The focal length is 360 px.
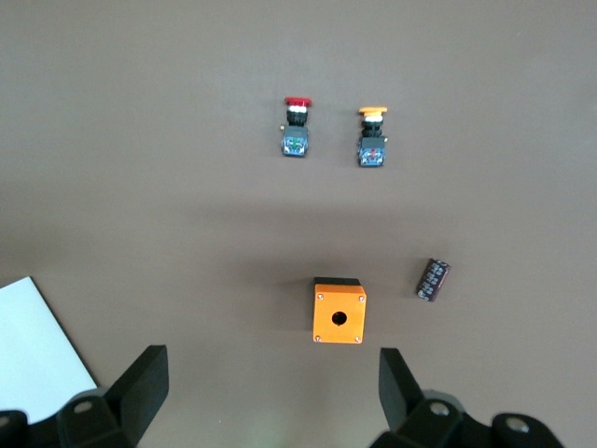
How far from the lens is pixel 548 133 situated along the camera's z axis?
0.523 m

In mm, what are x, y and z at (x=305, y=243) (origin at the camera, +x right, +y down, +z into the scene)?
(7, 27, 559)

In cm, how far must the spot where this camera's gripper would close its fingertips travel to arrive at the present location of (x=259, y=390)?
50.8

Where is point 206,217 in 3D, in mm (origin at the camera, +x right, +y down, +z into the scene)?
(-143, -11, 550)

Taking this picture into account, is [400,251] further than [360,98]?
Yes

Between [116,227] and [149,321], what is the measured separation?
0.162m

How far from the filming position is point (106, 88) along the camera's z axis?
20.00 inches

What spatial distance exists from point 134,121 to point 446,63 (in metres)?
0.451

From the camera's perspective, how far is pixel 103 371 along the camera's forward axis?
1.990ft

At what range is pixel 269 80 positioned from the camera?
506 millimetres

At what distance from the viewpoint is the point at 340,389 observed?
61.6cm

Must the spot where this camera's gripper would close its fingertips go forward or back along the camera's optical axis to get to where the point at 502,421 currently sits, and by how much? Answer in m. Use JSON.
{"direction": "back", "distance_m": 0.065}

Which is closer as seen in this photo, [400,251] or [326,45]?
[326,45]

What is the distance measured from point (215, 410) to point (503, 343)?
1.647 feet

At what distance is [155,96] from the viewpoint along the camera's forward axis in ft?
1.675

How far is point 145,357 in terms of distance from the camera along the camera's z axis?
13.6 centimetres

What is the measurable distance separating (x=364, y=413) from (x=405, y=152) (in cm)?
44.9

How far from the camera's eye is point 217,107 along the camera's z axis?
51.4 centimetres

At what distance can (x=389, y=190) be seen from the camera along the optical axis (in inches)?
21.32

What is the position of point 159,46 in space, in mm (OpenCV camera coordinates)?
(-197, -248, 496)

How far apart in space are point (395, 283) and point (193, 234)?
32.5cm

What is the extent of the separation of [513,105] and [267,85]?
13.94 inches

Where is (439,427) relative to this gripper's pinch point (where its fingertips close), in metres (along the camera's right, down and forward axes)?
(0.048, -0.005, -0.067)

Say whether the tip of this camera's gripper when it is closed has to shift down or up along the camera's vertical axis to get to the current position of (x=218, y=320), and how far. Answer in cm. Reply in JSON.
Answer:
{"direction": "down", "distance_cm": 9.5}
